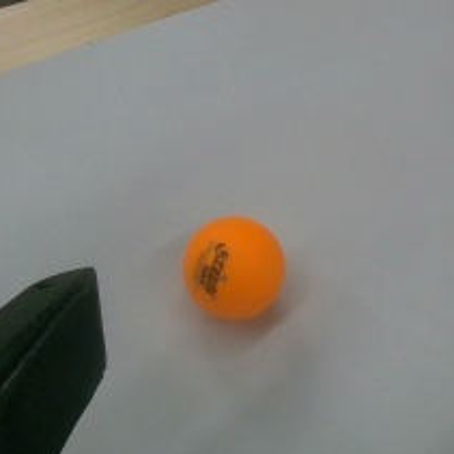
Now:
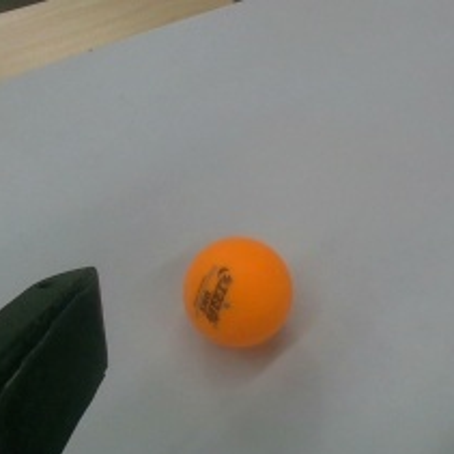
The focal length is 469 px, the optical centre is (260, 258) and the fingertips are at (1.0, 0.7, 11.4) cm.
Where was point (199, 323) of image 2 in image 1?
[197, 296]
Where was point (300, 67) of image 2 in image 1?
[293, 62]
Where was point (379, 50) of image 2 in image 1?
[371, 46]
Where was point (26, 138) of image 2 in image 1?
[28, 129]
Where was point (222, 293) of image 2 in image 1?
[219, 267]
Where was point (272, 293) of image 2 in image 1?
[266, 270]
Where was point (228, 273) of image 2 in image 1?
[225, 248]
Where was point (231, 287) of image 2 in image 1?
[227, 262]
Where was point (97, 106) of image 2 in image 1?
[97, 97]
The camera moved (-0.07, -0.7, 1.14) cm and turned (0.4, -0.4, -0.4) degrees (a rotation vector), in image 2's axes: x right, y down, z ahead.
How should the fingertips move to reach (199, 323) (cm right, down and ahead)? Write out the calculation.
Match in image 1: (197, 296)
Lens distortion: small
Corrected for the turn = (197, 296) rotated by (-0.4, 0.4, 0.4) degrees = (200, 299)
Disparity in y = 299 − 323 = -24 px
Pixels from centre = 299 − 258 = 41 px
Depth = (focal length × move down − pixels from centre × move ahead) / disparity = (469 × (-0.7) − 41 × 1.14) / (-24) = (-328.3 − 46.74) / (-24) = -375.04 / (-24) = 15.6 cm
Right of the camera = (x − centre x) × depth / focal length = (199 − 260) × 15.6 / 469 = -2.0 cm
Down from the camera = (y − centre y) × depth / focal length = (323 − 258) × 15.6 / 469 = 2.2 cm
From the fingertips = (right, down, depth) − fingertips = (-2.0, 2.2, 15.6) − (1.0, 0.7, 11.4) = (-3.0, 1.5, 4.2) cm
Would closing now pinch that exact spot? no
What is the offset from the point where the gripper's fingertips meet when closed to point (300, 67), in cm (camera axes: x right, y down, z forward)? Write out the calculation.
Match in image 1: (293, 62)
Lens distortion: small
Corrected for the turn = (293, 62) rotated by (-0.4, 0.4, 0.4) degrees = (298, 66)
Disparity in x = 298 − 300 = -2 px, too small to triangulate
Estimated depth ≈ 28.4 cm
Right of the camera = (x − centre x) × depth / focal length = (300 − 260) × 28.4 / 469 = 2.4 cm
Down from the camera = (y − centre y) × depth / focal length = (67 − 258) × 28.4 / 469 = -11.6 cm
From the fingertips = (right, down, depth) − fingertips = (2.4, -11.6, 28.4) − (1.0, 0.7, 11.4) = (1.4, -12.3, 17.0) cm
Would closing now pinch that exact spot? no
